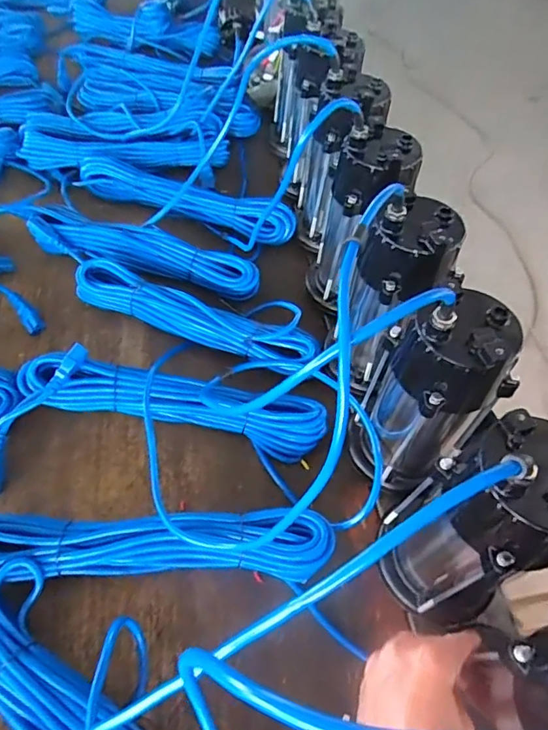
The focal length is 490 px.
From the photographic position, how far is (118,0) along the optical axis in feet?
4.543

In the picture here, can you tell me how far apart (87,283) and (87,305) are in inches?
1.82

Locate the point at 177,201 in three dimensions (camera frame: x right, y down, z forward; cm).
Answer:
(-15.6, -26.3, 79.4)

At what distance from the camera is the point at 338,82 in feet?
1.976

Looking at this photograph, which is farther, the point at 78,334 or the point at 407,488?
the point at 78,334

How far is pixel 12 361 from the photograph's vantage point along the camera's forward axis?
2.130ft

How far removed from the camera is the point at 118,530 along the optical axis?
1.520 feet

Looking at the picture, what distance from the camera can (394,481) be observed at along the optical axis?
1.747 ft

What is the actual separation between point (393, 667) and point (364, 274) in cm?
34.0

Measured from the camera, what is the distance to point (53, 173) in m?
0.838

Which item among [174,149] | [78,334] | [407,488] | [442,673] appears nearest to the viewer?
[442,673]

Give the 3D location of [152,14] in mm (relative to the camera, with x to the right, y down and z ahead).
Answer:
(-270, -776, 1102)

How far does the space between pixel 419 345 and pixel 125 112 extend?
77.7 centimetres

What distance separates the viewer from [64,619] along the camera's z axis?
46.1cm

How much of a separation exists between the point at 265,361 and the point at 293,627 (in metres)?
0.300

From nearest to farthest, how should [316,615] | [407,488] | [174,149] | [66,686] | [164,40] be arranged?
[66,686]
[316,615]
[407,488]
[174,149]
[164,40]

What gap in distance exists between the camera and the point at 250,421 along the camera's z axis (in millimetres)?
558

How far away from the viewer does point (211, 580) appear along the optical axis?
0.493m

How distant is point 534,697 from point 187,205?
735 mm

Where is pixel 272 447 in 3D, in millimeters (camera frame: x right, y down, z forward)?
(-2, 94, 560)

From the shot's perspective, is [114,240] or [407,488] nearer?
[407,488]

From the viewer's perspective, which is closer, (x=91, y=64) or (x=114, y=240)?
(x=114, y=240)

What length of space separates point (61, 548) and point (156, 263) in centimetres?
40.8
